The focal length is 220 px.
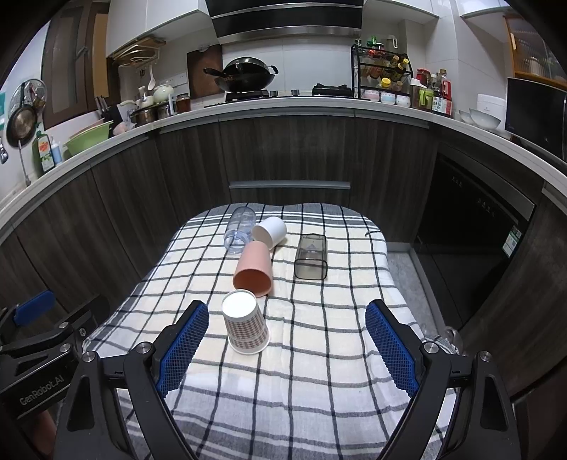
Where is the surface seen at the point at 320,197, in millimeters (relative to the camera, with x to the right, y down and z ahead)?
(162, -223, 1033)

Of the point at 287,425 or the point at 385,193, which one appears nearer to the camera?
the point at 287,425

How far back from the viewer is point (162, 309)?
386 mm

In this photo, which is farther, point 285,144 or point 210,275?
point 285,144

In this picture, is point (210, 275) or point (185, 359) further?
point (210, 275)

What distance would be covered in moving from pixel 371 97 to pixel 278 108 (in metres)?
0.567

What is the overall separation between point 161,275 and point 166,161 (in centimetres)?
79.8

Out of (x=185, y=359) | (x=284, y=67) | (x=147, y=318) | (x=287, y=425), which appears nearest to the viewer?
(x=185, y=359)

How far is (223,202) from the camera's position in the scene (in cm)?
111.0

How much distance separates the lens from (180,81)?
1.114 m

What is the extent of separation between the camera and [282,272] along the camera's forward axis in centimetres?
47.4

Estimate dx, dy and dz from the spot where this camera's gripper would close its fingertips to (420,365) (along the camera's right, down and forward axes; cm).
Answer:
(4.9, 0.9, -6.8)

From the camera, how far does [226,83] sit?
87.9 cm

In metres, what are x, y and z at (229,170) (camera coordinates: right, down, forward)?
(-0.278, -0.356, 0.994)

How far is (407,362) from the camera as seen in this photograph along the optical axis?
2.56 inches

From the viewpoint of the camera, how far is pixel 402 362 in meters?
0.069

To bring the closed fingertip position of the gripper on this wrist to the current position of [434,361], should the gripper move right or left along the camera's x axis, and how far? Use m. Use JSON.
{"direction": "right", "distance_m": 0.055}

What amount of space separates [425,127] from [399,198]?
1.267ft

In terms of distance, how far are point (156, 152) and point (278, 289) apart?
3.322 feet

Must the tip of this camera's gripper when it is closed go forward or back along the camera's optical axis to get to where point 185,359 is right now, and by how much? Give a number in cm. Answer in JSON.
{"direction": "back", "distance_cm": 5.0}

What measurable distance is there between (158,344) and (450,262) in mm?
964

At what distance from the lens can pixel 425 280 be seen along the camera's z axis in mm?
922

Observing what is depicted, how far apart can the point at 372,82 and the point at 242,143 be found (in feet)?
3.066

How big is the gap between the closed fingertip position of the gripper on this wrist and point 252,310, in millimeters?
172

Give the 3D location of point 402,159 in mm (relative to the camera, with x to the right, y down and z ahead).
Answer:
(532, -391, 853)

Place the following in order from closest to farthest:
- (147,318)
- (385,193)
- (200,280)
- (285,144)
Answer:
(147,318) < (200,280) < (285,144) < (385,193)

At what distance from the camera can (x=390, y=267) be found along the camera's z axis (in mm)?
1105
